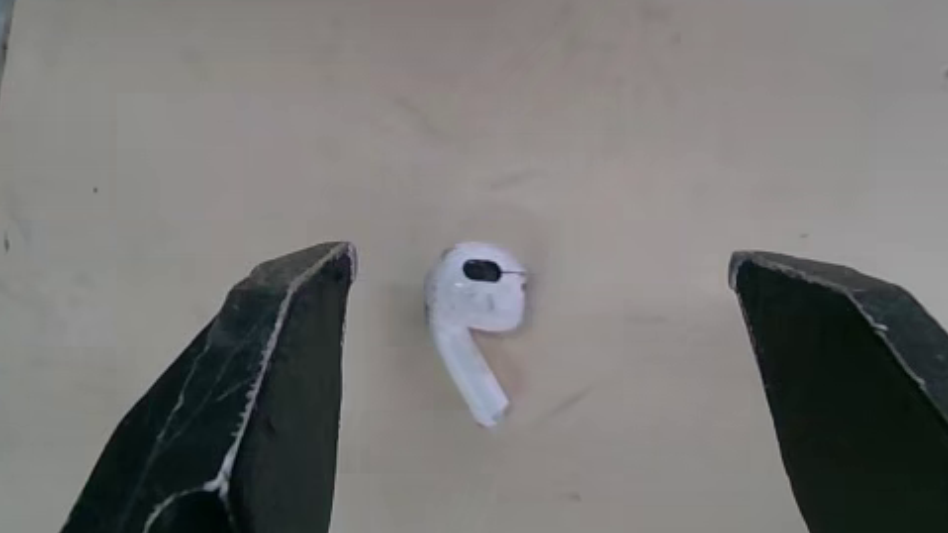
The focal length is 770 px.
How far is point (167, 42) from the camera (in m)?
0.133
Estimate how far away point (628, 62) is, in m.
0.140
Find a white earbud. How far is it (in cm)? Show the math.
Location: (468, 306)
Endpoints: (475, 242), (475, 419)
Apparent size = 419 - 242 = 177 px
Physical size ≈ 3.0 cm
Distance = focal length · physical size / apparent size = 770 · 3.0 / 177 = 13.1 cm
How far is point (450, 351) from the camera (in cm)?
13.2
